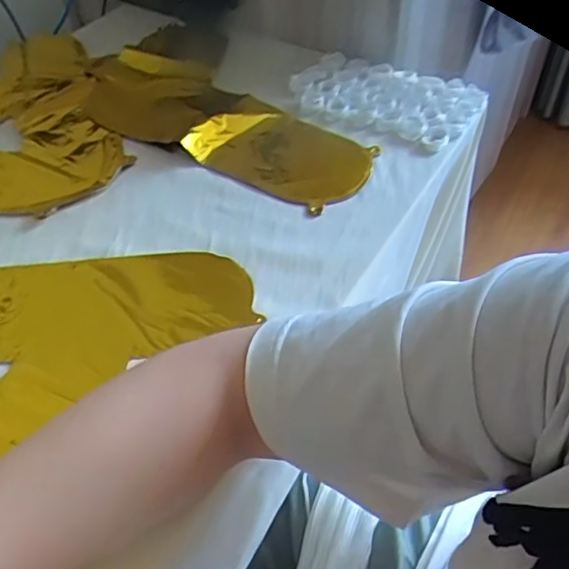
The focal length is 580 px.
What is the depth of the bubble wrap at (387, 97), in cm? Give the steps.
Edge pixels: (291, 77), (465, 128)
True span ≈ 20.6 cm
Span in the image = √((465 - 291)² + (128 - 77)²) = 181 px
Depth = focal length · true span / span in the image = 580 · 20.6 / 181 = 66.0 cm
